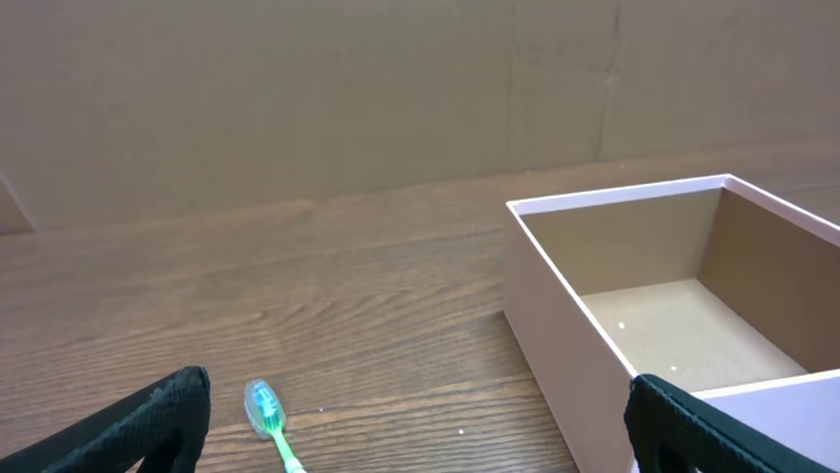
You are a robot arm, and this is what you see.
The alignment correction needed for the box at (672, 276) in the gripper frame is 8.9 inches to the right and 5.0 inches down.
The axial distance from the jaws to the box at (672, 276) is 10.1 inches.
